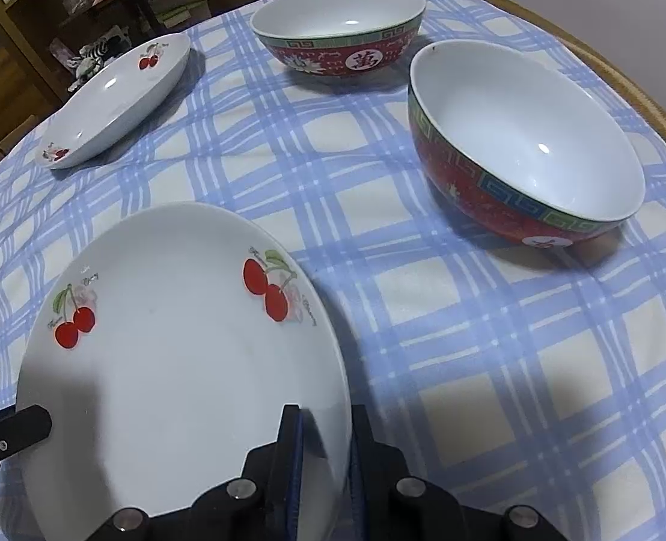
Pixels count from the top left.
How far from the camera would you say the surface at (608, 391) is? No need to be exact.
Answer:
0.11 meters.
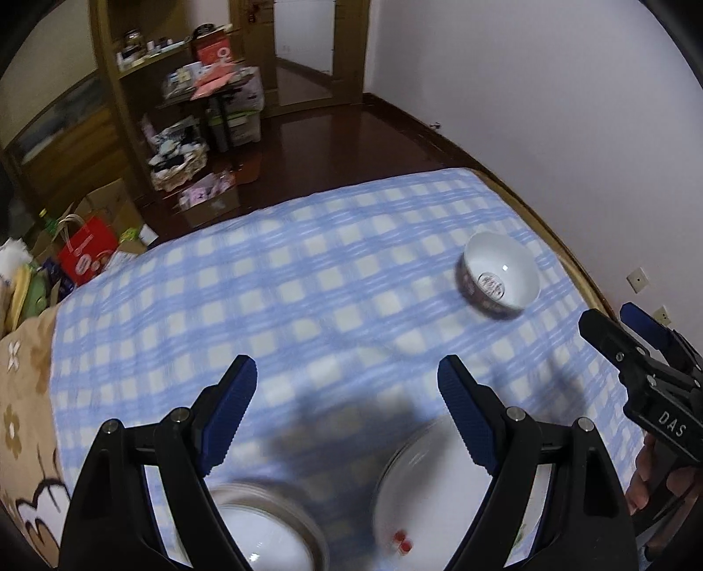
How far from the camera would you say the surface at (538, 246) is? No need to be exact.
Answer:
0.39 meters.
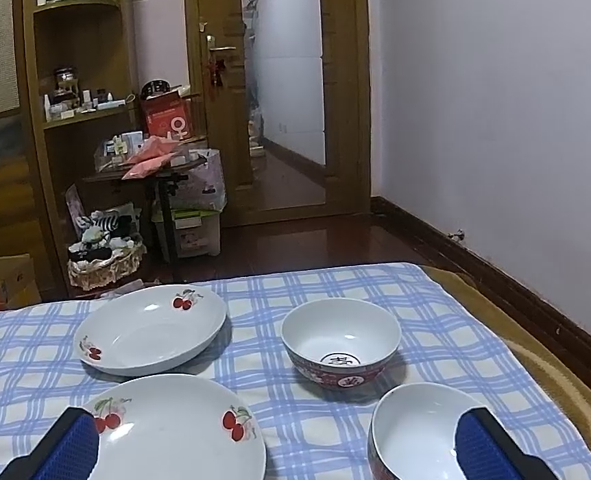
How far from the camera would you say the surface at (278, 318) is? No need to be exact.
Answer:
0.49 meters.
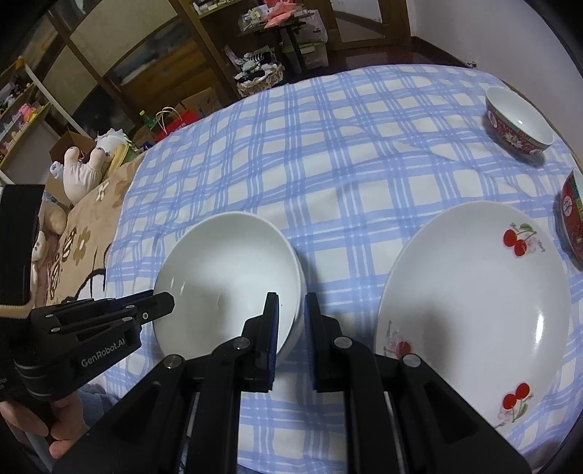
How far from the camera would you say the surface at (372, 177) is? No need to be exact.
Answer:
0.20 meters.
